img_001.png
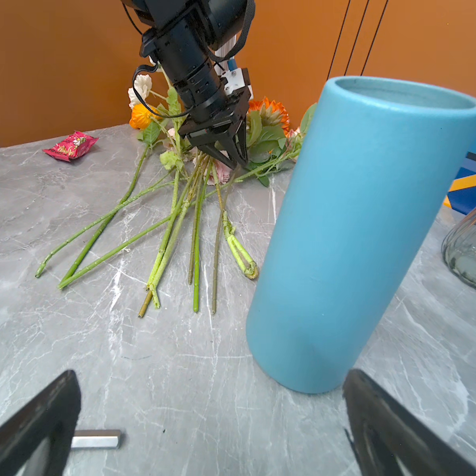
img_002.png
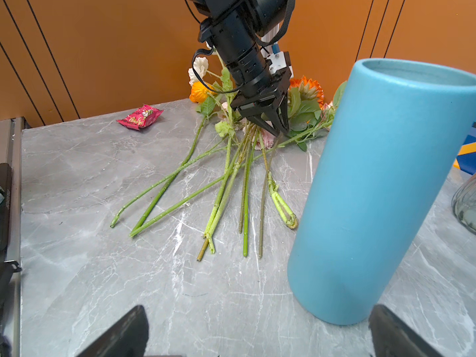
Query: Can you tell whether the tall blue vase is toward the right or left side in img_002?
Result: right
